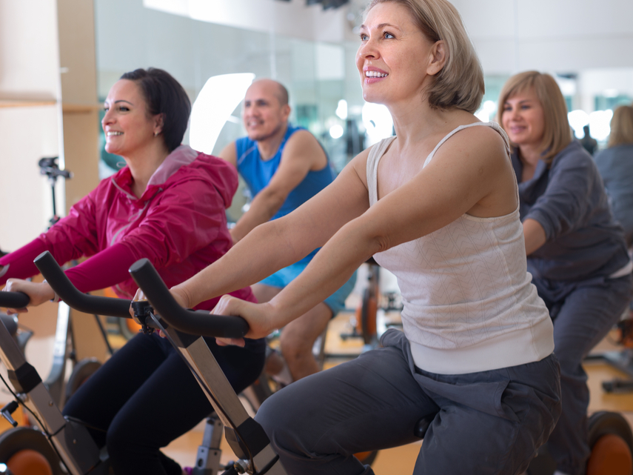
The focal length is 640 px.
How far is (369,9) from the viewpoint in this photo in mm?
1321

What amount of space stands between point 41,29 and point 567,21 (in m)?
3.61

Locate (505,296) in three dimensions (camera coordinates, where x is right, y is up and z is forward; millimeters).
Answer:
(353, -109, 1201)

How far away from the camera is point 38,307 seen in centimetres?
357

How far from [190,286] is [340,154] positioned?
4.12 meters

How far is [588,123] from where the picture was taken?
4.92m

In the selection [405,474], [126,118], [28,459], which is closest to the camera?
[126,118]

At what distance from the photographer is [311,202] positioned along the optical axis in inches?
52.5

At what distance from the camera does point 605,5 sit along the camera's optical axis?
4.67 metres

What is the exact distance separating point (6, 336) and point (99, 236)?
1.46 ft

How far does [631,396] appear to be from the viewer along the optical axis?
11.3 feet

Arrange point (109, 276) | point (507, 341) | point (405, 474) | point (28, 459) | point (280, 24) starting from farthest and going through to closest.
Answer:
point (280, 24)
point (405, 474)
point (28, 459)
point (109, 276)
point (507, 341)

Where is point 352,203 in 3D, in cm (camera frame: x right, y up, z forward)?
(8, 7, 138)

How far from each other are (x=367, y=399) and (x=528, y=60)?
4.23 metres

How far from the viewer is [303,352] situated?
2.57 m

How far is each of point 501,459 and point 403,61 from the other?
2.50 feet

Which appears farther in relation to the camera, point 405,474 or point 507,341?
point 405,474

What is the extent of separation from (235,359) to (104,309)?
0.50m

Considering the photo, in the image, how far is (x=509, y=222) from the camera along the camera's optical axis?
121cm

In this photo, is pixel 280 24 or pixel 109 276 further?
pixel 280 24

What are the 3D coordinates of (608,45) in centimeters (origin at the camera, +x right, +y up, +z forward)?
(215, 141, 474)

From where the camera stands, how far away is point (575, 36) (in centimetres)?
478

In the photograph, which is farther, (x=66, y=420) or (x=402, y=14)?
(x=66, y=420)
